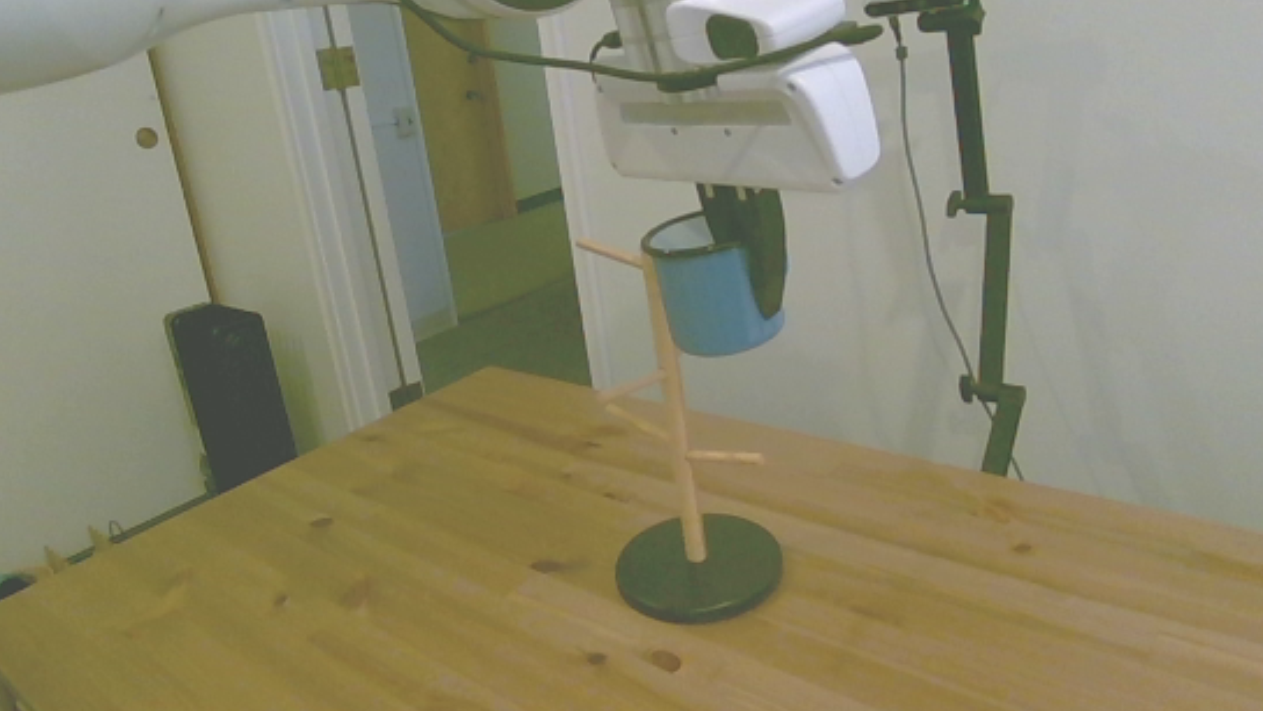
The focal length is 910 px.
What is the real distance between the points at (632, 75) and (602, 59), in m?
0.05
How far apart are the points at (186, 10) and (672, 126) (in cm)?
27.0
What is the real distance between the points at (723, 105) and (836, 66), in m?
0.08
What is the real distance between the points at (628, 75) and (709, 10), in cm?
10.5
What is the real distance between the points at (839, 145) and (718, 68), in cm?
7.8
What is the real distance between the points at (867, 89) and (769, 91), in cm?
5.1
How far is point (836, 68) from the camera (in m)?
0.47
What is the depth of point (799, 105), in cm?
47.3
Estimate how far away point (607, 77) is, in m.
0.58
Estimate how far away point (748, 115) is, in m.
0.51
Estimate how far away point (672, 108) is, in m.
0.55
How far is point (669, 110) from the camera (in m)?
0.56
